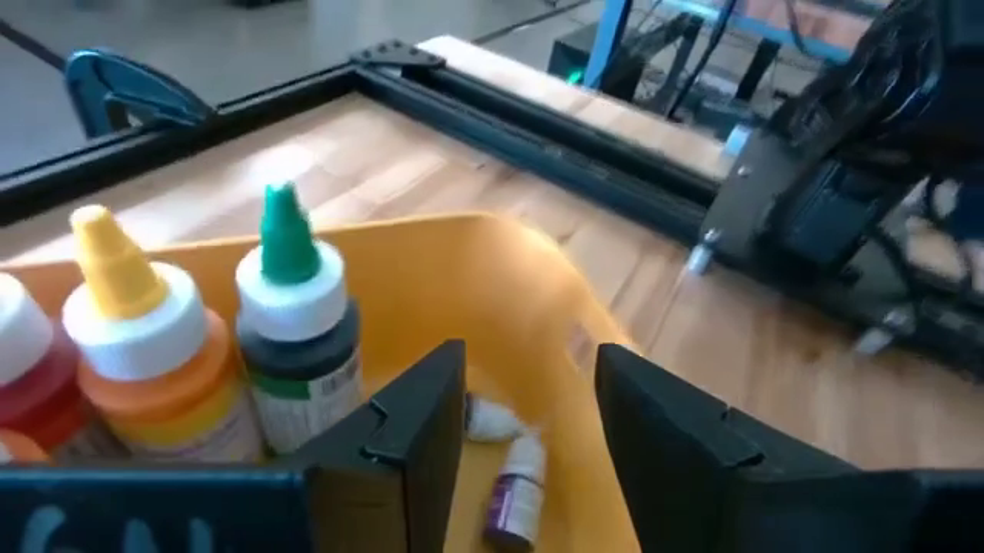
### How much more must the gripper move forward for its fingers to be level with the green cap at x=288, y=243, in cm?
2.4 cm

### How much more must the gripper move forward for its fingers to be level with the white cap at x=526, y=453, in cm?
6.3 cm

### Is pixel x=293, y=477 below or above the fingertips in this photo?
below

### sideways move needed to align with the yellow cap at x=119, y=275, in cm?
9.2 cm to the left

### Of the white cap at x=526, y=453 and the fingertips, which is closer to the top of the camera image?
the fingertips

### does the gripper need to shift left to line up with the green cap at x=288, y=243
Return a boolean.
true

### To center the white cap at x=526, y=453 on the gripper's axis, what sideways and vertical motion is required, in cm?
0.2 cm to the right, 7.4 cm down

